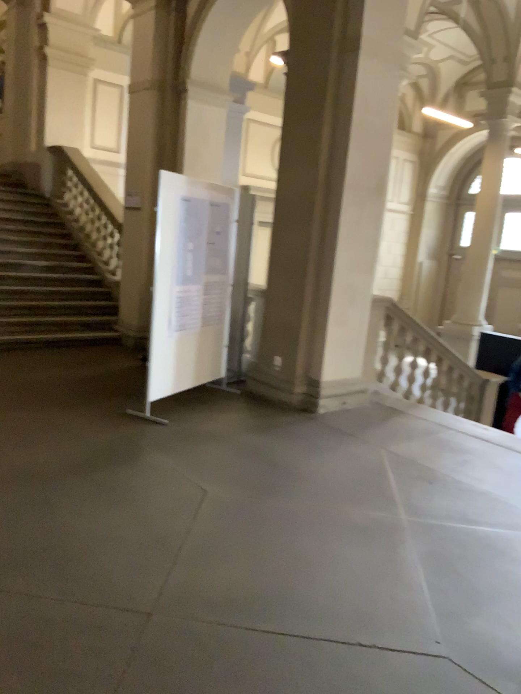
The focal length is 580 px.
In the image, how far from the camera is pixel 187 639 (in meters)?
2.17

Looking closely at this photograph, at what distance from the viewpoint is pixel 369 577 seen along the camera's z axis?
2695mm

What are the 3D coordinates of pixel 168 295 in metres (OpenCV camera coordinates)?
(-0.74, -0.39, 4.61)

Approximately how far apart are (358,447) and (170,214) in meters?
2.31

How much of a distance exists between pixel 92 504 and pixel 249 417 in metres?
2.04

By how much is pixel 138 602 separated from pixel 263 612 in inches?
20.1

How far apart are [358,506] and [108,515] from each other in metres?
1.42

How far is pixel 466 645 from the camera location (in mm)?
2295

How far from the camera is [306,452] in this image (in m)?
4.24

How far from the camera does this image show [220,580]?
2.56 meters

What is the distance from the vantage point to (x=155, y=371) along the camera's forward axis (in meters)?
4.73

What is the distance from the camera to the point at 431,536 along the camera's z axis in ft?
10.3

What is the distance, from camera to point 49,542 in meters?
2.73

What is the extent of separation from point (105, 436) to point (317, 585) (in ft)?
7.01

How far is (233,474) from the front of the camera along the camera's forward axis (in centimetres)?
374

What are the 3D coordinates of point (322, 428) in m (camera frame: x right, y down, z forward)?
(0.51, 0.69, 4.84)

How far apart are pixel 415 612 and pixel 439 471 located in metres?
1.74

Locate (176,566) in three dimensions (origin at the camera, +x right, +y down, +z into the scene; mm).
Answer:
(-387, 1007, 2641)
